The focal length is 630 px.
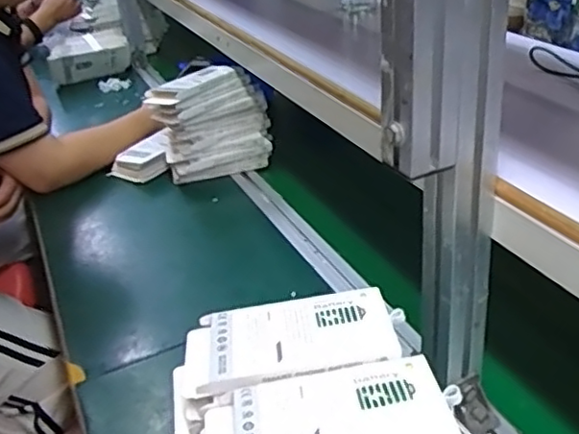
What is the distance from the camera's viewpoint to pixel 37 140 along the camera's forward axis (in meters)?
0.915

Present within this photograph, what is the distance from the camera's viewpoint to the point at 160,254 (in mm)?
839

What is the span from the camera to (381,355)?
0.436 m

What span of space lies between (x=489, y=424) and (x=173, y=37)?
4.044 ft

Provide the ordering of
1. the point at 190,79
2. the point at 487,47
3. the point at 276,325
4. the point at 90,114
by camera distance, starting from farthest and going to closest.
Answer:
the point at 90,114 > the point at 190,79 > the point at 276,325 > the point at 487,47

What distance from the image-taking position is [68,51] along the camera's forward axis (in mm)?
1356

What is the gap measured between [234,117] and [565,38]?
0.676 m

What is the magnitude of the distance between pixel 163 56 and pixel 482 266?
120.3 centimetres

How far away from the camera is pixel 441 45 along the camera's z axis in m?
0.400

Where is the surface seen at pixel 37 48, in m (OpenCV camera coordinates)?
(-0.595, -0.399, 1.479)

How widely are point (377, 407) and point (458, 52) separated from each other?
23.6 centimetres

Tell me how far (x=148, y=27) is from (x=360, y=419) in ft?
4.128

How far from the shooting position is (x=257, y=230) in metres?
0.866

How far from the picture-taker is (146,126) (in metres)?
1.041

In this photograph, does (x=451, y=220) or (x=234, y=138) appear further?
(x=234, y=138)

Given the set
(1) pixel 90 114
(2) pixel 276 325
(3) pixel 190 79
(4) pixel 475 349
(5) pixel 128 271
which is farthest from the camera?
(1) pixel 90 114

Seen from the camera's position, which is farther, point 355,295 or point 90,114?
point 90,114

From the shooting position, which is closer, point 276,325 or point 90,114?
point 276,325

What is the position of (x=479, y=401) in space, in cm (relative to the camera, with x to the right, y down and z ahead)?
(16.9, 16.3, 56.3)

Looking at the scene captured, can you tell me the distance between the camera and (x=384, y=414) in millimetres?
395

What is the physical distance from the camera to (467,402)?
56.5cm

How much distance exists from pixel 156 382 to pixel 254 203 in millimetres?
360

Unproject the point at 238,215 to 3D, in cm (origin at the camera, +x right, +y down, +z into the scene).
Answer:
(-7.3, -0.3, 90.8)
